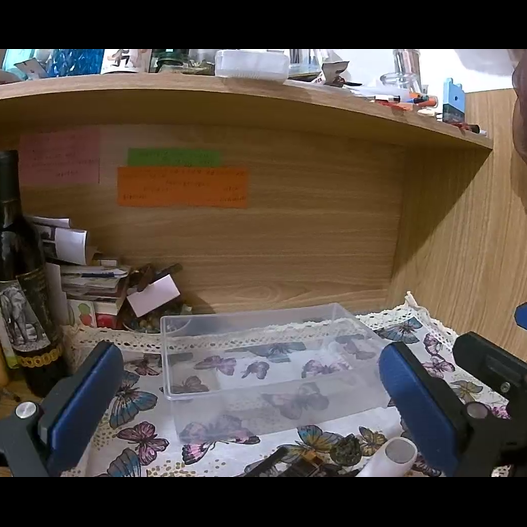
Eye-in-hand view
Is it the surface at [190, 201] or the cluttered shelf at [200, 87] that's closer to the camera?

The cluttered shelf at [200, 87].

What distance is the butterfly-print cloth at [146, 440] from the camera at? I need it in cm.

Around 25.6 cm.

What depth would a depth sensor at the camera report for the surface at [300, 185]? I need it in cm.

Around 50.5 cm.

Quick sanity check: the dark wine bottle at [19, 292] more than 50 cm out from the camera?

No.

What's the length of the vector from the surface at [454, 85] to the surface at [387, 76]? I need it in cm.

Around 11.6 cm.

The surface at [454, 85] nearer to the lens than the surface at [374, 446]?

No.

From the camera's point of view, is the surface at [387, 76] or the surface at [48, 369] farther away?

The surface at [387, 76].

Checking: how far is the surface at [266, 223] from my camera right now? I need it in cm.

Around 50.8 cm.

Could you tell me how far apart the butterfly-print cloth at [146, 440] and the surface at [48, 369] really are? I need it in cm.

Around 14.6 cm.

